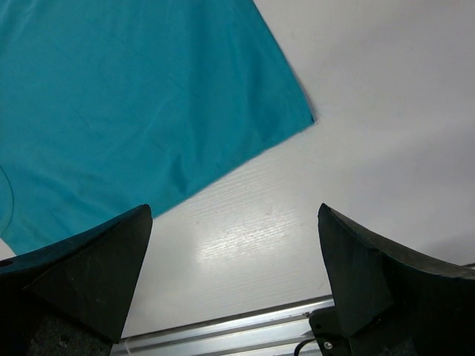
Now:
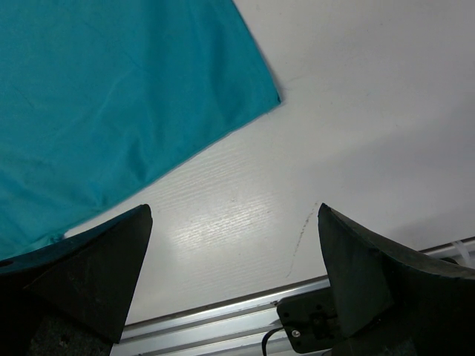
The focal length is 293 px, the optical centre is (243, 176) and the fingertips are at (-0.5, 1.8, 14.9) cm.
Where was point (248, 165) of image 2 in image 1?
[282, 180]
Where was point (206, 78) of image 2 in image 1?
[244, 101]
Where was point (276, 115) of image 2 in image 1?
[310, 133]
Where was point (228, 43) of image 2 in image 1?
[265, 69]
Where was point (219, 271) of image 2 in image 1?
[253, 280]
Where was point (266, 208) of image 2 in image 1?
[299, 221]
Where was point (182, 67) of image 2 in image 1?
[222, 91]
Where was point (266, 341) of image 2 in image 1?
[297, 352]
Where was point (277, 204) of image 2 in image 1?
[310, 217]
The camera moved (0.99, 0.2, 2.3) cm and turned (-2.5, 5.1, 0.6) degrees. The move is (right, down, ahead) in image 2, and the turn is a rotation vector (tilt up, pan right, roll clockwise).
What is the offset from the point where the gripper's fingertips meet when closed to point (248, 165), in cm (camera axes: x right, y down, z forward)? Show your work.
In image 1: (282, 180)
Lens distortion: small
Without the rotation = (282, 180) rotated by (2.5, -5.1, -0.6) degrees = (256, 167)
Parallax in x = 256 - 248 = 8 px, too small to triangulate
Estimated depth ≈ 33.0 cm
Right of the camera = (x - centre x) · depth / focal length = (248 - 243) · 33.0 / 293 = 0.6 cm
Down from the camera = (y - centre y) · depth / focal length = (165 - 176) · 33.0 / 293 = -1.2 cm
Offset = (right, down, depth) - fingertips = (0.6, -1.2, 33.0) - (-0.5, 1.8, 14.9) = (1.1, -3.0, 18.1) cm
Between the fingers? no
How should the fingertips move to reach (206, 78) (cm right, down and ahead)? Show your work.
In image 1: (244, 101)
Lens distortion: small
Without the rotation = (244, 101) rotated by (2.5, -5.1, -0.6) degrees = (217, 87)
Parallax in x = 217 - 206 = 11 px
Pixels from centre = 217 - 243 = -26 px
Depth = (focal length · move right - pixels from centre · move ahead) / parallax = (293 · 0.99 - (-26) · 2.3) / 11 = (290.07 - (-59.8)) / 11 = 349.87 / 11 = 31.8 cm
Right of the camera = (x - centre x) · depth / focal length = (206 - 243) · 31.8 / 293 = -4.0 cm
Down from the camera = (y - centre y) · depth / focal length = (78 - 176) · 31.8 / 293 = -10.6 cm
Offset = (right, down, depth) - fingertips = (-4.0, -10.6, 31.8) - (-0.5, 1.8, 14.9) = (-3.5, -12.4, 16.9) cm
Between the fingers? no
